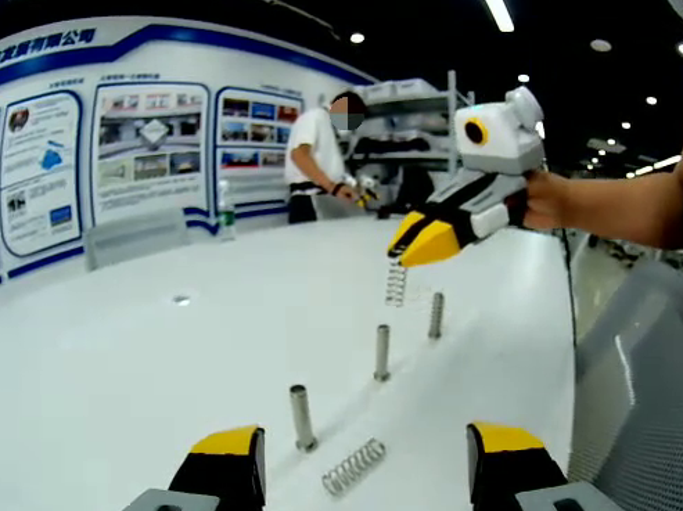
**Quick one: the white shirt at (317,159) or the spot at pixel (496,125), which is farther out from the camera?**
The white shirt at (317,159).

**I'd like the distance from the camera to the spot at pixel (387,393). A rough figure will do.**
Approximately 10 inches.

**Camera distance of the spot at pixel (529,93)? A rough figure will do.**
Approximately 8 inches.

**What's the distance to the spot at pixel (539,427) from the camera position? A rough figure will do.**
Approximately 7 inches.

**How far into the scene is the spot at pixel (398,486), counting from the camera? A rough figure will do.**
Approximately 6 inches.

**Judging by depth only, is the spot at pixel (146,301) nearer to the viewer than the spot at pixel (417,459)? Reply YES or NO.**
NO.

